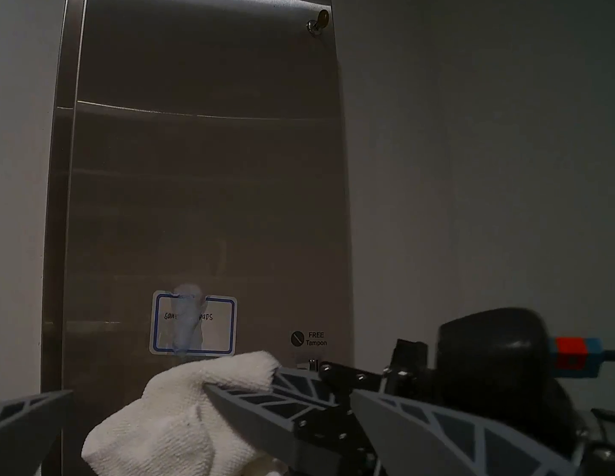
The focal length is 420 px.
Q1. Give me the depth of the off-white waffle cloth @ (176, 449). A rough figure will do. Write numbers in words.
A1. nineteen centimetres

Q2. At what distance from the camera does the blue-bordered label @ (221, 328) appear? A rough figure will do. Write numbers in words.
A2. thirty-nine centimetres

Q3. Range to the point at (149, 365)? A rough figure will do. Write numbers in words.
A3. thirty-five centimetres

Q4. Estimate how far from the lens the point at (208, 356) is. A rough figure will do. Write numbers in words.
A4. thirty-eight centimetres

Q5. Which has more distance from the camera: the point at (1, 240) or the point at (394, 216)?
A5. the point at (394, 216)

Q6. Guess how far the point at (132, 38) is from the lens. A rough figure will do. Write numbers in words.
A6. forty centimetres

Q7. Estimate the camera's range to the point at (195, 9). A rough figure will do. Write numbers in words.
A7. forty-five centimetres

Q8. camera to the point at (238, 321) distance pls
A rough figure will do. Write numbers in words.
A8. forty centimetres

